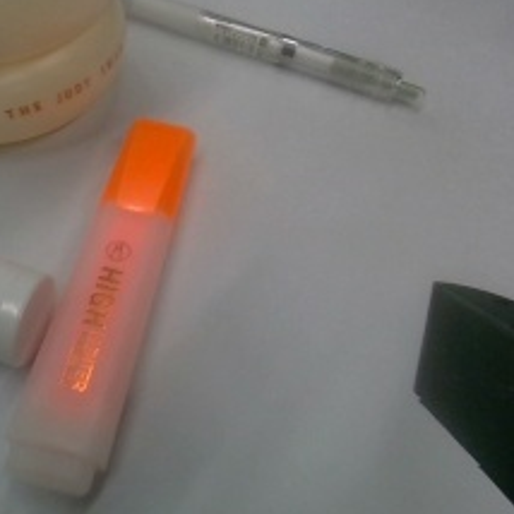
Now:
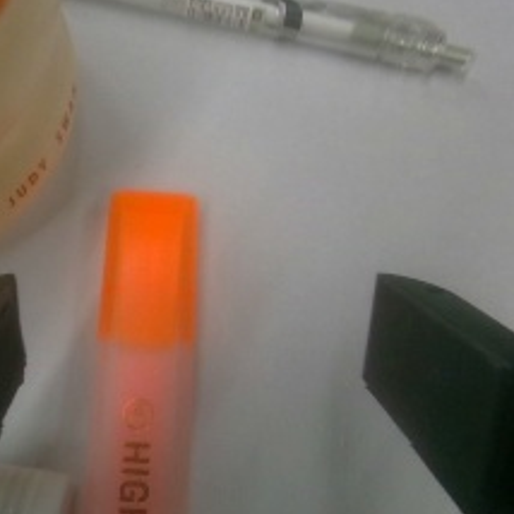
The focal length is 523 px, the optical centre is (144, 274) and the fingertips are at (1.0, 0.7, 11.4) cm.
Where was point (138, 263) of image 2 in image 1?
[142, 160]
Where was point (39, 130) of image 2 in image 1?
[89, 54]
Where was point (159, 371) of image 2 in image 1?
[143, 228]
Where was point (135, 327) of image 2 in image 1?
[131, 197]
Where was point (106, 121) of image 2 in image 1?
[139, 91]
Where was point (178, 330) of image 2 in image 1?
[164, 207]
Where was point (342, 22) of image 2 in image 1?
[325, 56]
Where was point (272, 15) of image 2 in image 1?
[274, 44]
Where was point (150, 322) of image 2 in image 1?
[143, 197]
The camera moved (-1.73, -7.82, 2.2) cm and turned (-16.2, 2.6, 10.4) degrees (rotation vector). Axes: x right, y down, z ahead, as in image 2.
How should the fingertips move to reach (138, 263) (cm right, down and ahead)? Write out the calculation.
Same point in image 1: (142, 160)
Lens distortion: small
Corrected for the turn = (142, 160) rotated by (16.2, -2.6, -10.4) degrees = (79, -5)
Shift in y = -5 - 263 = -268 px
Pixels from centre = -5 - 274 = -279 px
Depth = (focal length × move down - pixels from centre × move ahead) / shift = (523 × (-7.82) - (-279) × 2.2) / (-268) = (-4089.86 - (-613.8)) / (-268) = -3476.06 / (-268) = 13.0 cm
Right of the camera = (x - centre x) × depth / focal length = (138 - 144) × 13.0 / 523 = -0.1 cm
Down from the camera = (y - centre y) × depth / focal length = (263 - 274) × 13.0 / 523 = -0.3 cm
Offset = (right, down, depth) - fingertips = (-0.1, -0.3, 13.0) - (1.0, 0.7, 11.4) = (-1.1, -1.0, 1.6) cm
Would closing now pinch that exact spot? no
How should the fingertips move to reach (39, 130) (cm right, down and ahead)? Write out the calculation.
Same point in image 1: (89, 54)
Lens distortion: small
Corrected for the turn = (89, 54) rotated by (16.2, -2.6, -10.4) degrees = (-9, -132)
Shift in y = -132 - 130 = -262 px
Pixels from centre = -132 - 274 = -406 px
Depth = (focal length × move down - pixels from centre × move ahead) / shift = (523 × (-7.82) - (-406) × 2.2) / (-262) = (-4089.86 - (-893.2)) / (-262) = -3196.66 / (-262) = 12.2 cm
Right of the camera = (x - centre x) × depth / focal length = (39 - 144) × 12.2 / 523 = -2.4 cm
Down from the camera = (y - centre y) × depth / focal length = (130 - 274) × 12.2 / 523 = -3.4 cm
Offset = (right, down, depth) - fingertips = (-2.4, -3.4, 12.2) - (1.0, 0.7, 11.4) = (-3.4, -4.1, 0.8) cm
Would closing now pinch that exact spot? no
